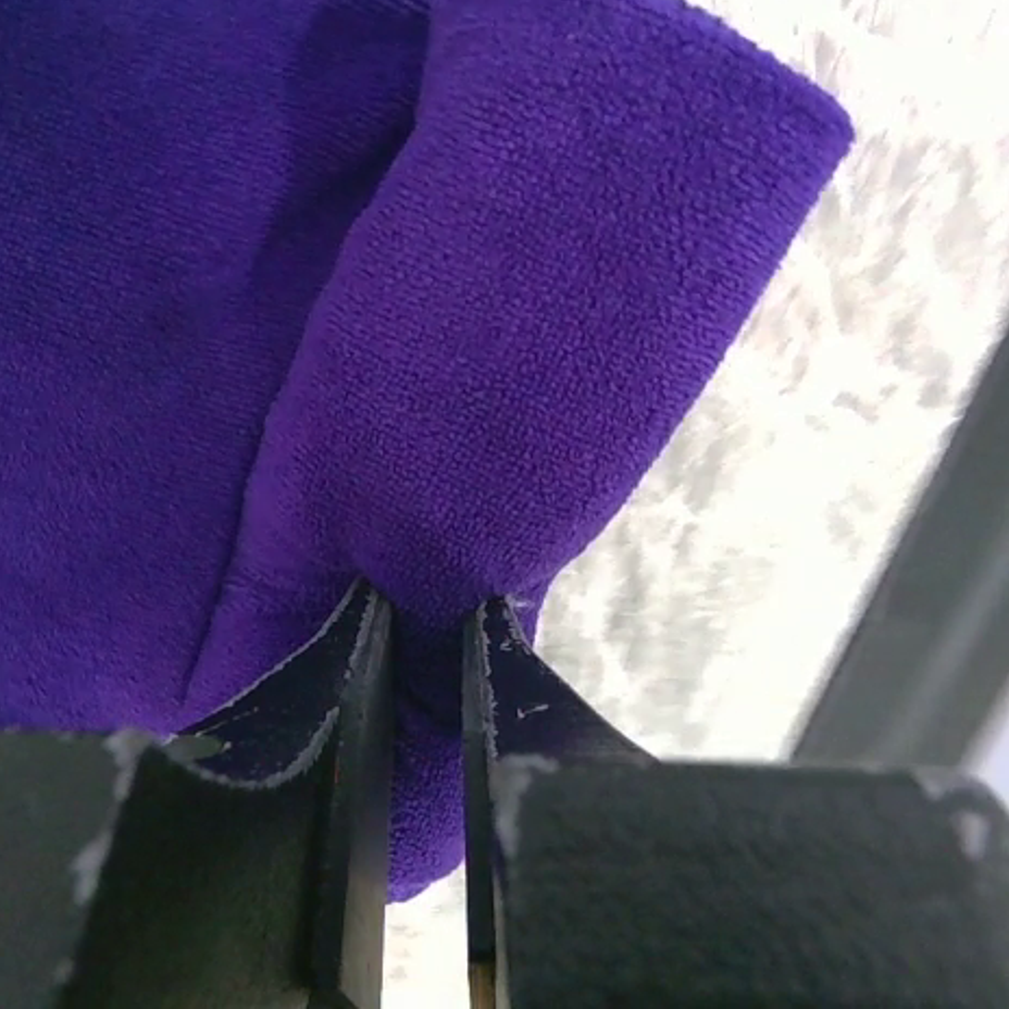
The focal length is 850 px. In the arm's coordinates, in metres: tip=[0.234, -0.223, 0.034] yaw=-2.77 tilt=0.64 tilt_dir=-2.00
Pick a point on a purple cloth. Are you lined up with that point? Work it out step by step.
Purple cloth: at (205, 325)
Spot straight below the gripper: (378, 528)
Error right in the picture ≈ -0.030 m
Error up in the picture ≈ 0.046 m
Picture right, in the arm's axes = (cos(yaw), sin(yaw)) = (cos(-2.77), sin(-2.77)) = (-0.932, -0.363)
Picture up, in the arm's axes = (-sin(yaw), cos(yaw)) = (0.363, -0.932)
Move = error right * picture right + error up * picture up = -0.030 * (-0.932, -0.363) + 0.046 * (0.363, -0.932) = (0.045, -0.032) m
Goal = tip + move = (0.234, -0.223) + (0.045, -0.032) = (0.279, -0.255) m
Distance to move = sqrt(0.045^2 + (-0.032)^2) = 0.055 m
Lined up (within 0.02 m)? 0.055 >= 0.02, so no
